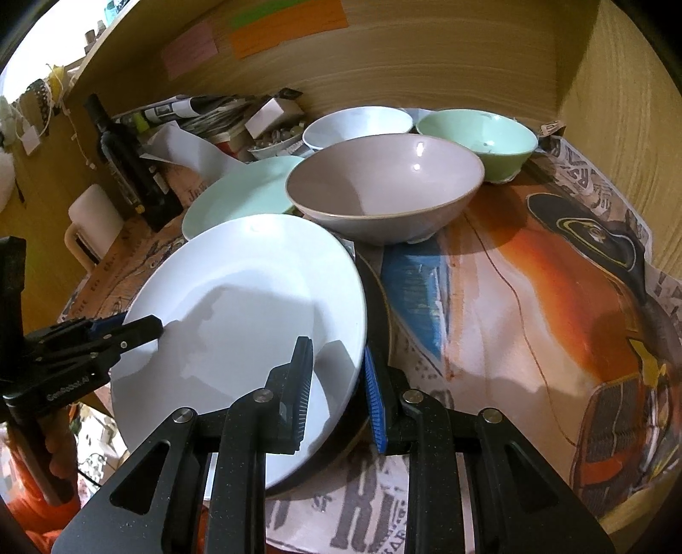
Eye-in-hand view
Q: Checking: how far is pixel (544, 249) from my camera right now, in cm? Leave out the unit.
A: 15.3
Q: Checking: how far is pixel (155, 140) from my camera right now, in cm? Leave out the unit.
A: 30.3
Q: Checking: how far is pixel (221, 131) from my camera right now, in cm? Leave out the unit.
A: 34.1
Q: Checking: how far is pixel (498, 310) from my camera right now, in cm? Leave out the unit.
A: 13.4
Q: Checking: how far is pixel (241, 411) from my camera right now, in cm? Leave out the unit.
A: 6.6
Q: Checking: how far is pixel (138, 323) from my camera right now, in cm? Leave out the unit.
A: 14.9
